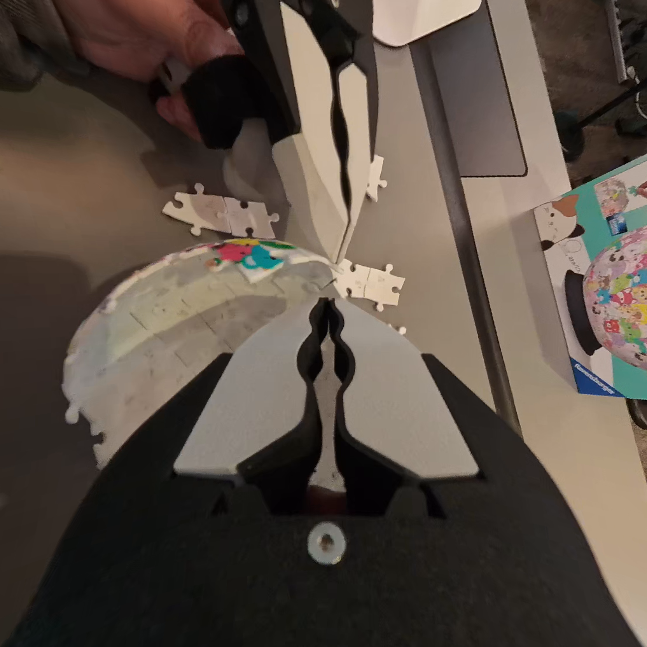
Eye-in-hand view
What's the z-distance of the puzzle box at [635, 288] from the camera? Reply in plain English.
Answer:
About 25.0cm from the camera.
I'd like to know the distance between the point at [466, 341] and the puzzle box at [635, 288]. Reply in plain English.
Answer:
Just about 13.9cm.
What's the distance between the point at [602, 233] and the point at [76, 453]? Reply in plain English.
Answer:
Roughly 40.9cm in a straight line.
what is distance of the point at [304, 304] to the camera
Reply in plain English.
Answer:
That's 11.8cm.
